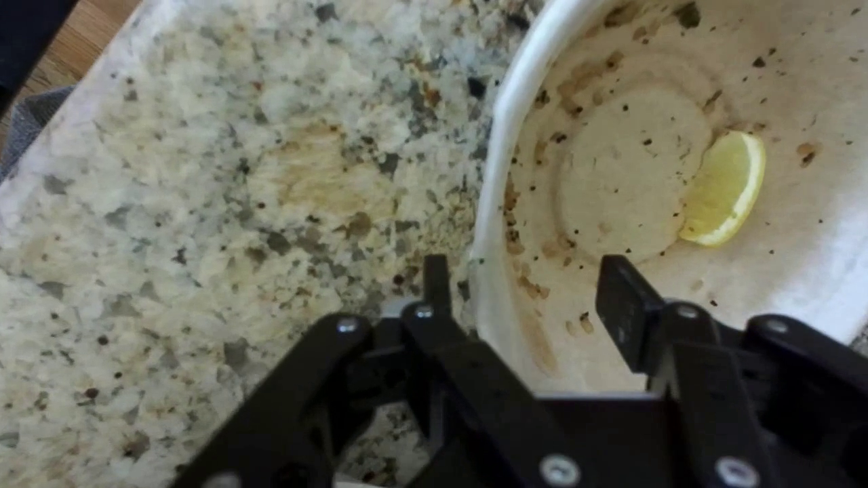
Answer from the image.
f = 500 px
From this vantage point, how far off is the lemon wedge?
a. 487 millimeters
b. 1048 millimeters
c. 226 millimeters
c
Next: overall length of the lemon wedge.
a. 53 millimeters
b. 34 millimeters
a
